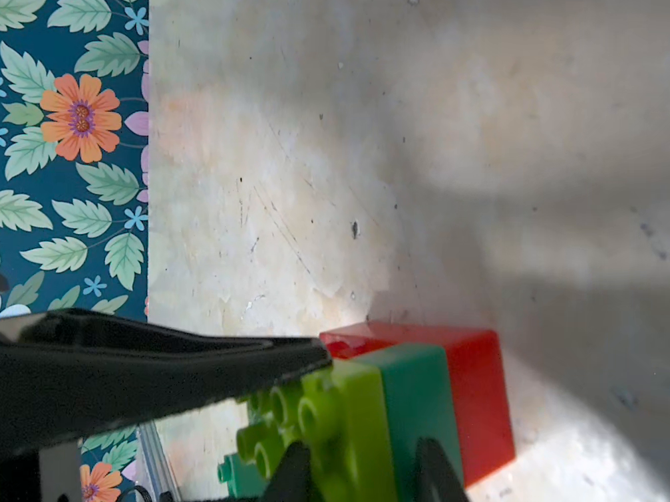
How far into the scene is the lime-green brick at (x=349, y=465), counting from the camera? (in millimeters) 93
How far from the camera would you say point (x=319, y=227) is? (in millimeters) 194
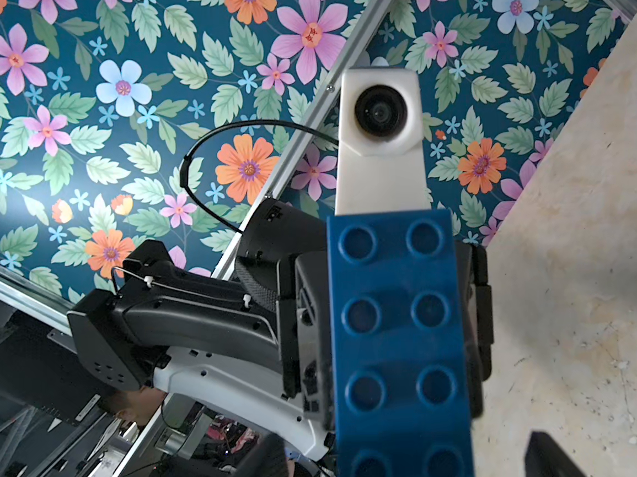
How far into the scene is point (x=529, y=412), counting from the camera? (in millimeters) 345
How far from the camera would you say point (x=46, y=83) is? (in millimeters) 703
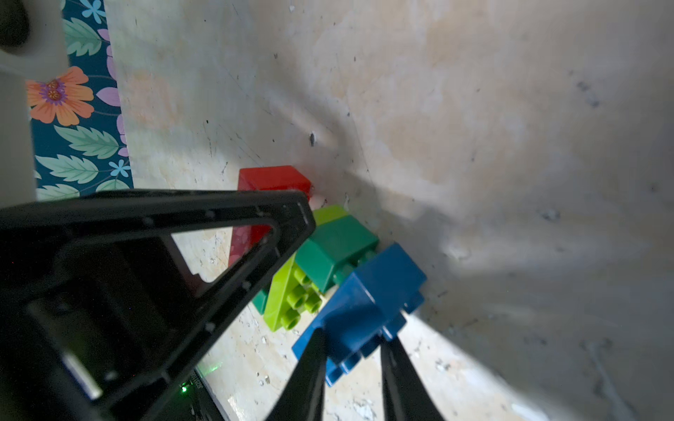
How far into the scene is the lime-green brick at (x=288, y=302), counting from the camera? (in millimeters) 108
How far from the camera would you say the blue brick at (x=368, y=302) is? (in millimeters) 79
